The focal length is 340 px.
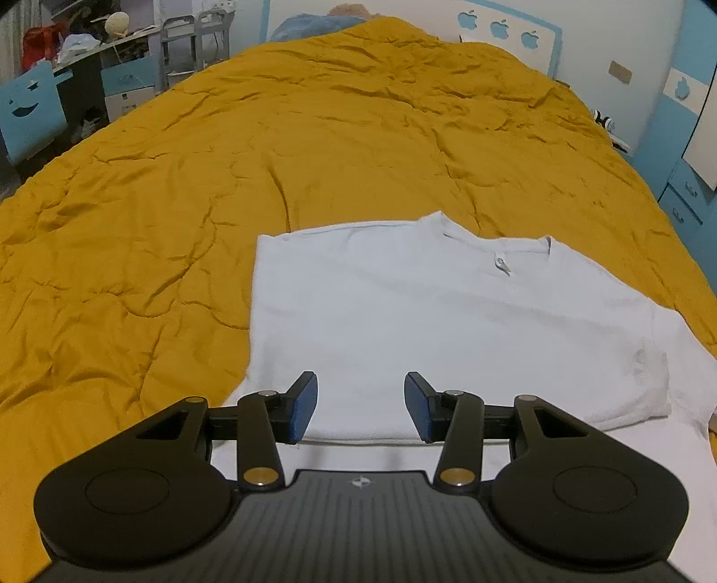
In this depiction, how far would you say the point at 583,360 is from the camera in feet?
0.912

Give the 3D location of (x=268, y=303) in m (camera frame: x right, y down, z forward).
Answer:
(-0.079, 0.004, 0.282)

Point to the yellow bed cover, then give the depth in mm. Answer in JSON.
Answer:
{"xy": [179, 189], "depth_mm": 403}

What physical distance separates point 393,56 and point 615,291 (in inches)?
45.22

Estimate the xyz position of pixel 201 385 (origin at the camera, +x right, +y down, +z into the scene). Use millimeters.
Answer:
(-120, 66, 228)

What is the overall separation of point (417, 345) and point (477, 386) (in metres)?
0.060

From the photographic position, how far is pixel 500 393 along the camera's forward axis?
24.5cm

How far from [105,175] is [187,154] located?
156 mm

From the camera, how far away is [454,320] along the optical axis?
29.6 centimetres

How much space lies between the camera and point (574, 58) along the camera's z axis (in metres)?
1.194

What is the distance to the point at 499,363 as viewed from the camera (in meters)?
0.268

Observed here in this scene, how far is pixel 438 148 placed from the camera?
1.902 ft

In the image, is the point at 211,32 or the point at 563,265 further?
the point at 211,32

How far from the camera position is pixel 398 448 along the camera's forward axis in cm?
20.7

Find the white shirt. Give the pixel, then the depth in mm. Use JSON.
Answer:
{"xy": [439, 323], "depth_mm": 291}

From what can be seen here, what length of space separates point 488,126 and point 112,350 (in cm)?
88.5

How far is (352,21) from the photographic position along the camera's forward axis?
1.065 meters

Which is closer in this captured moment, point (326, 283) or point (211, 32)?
point (326, 283)

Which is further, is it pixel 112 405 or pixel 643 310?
pixel 643 310
